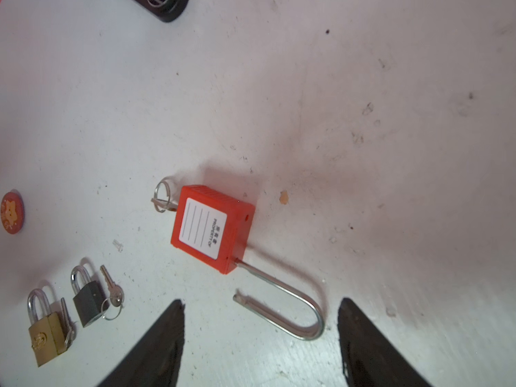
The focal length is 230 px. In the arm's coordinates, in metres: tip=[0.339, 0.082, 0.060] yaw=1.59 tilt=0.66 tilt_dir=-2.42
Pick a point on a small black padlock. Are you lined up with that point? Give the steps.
Small black padlock: at (90, 298)
Going straight down, the gripper lands at: (292, 270)
Error right in the image ≈ -0.186 m
Error up in the image ≈ -0.047 m
Image right, in the arm's axes = (cos(yaw), sin(yaw)) = (cos(1.59), sin(1.59)) = (-0.019, 1.000)
Image up, in the arm's axes = (-sin(yaw), cos(yaw)) = (-1.000, -0.019)
Move = error right · image right + error up · image up = -0.186 · (-0.019, 1.000) + (-0.047) · (-1.000, -0.019) = (0.051, -0.185) m
Target = tip + move = (0.339, 0.082) + (0.051, -0.185) = (0.390, -0.103) m
Distance to move = √(0.051² + (-0.185)²) = 0.192 m
Lined up (within 0.02 m)? 0.192 ≥ 0.02, so no
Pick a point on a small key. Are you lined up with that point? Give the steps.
Small key: at (116, 290)
Going straight down, the gripper lands at: (292, 270)
Error right in the image ≈ -0.163 m
Error up in the image ≈ -0.040 m
Image right, in the arm's axes = (cos(yaw), sin(yaw)) = (cos(1.59), sin(1.59)) = (-0.019, 1.000)
Image up, in the arm's axes = (-sin(yaw), cos(yaw)) = (-1.000, -0.019)
Move = error right · image right + error up · image up = -0.163 · (-0.019, 1.000) + (-0.040) · (-1.000, -0.019) = (0.043, -0.162) m
Target = tip + move = (0.339, 0.082) + (0.043, -0.162) = (0.382, -0.080) m
Distance to move = √(0.043² + (-0.162)²) = 0.168 m
Lined up (within 0.02 m)? 0.168 ≥ 0.02, so no
